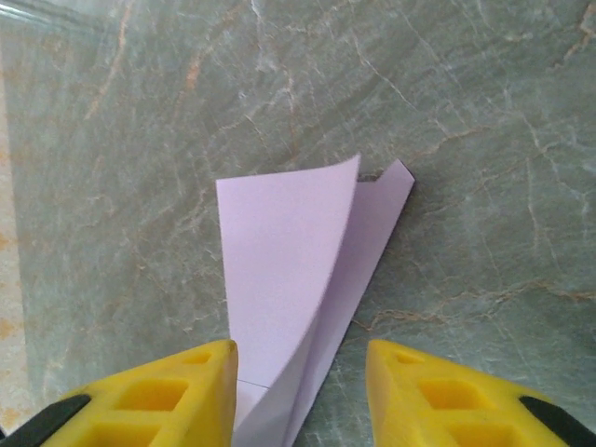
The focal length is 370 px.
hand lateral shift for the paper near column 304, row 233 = right: 1 millimetre
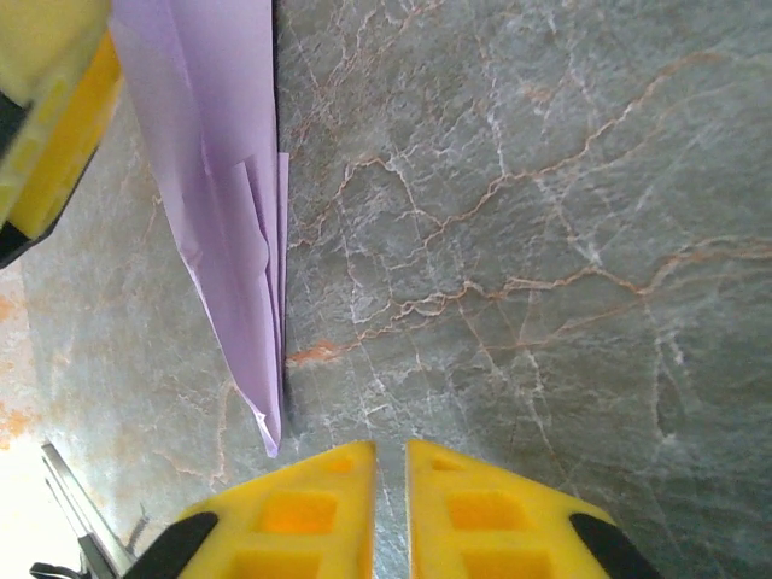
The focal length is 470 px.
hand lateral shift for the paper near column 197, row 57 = left: 66 millimetres
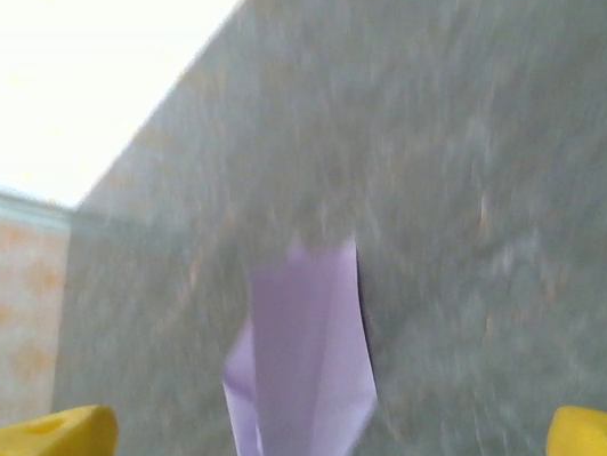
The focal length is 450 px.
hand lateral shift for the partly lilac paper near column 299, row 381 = left: 22 millimetres
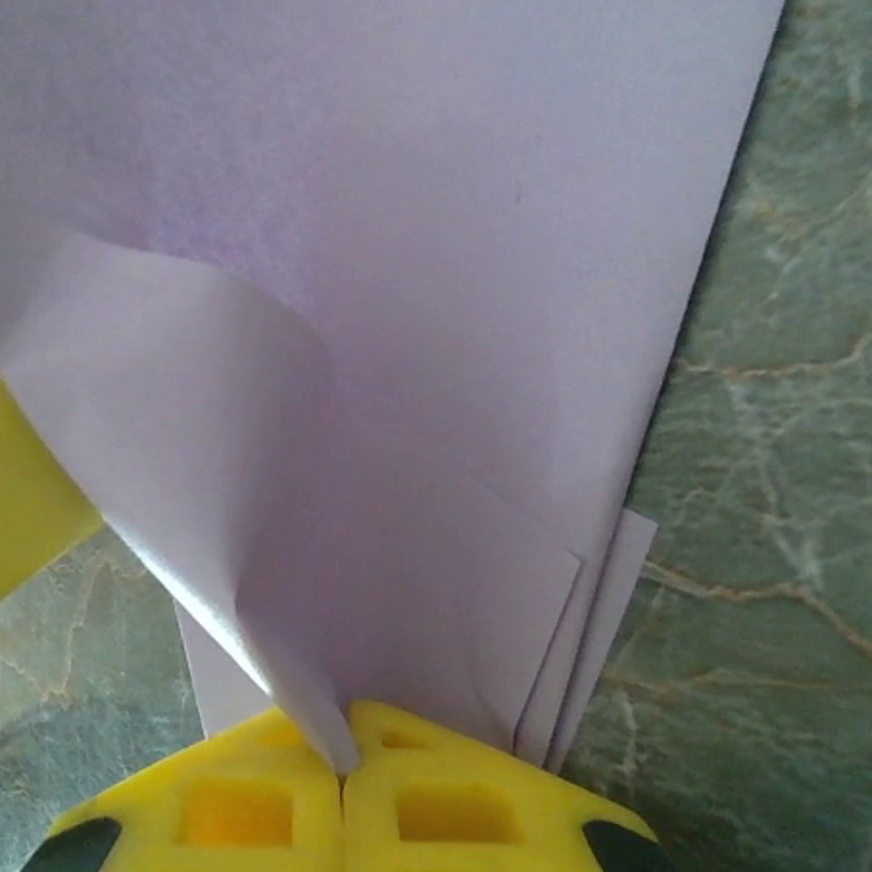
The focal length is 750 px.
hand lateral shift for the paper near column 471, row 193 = right: 14 millimetres
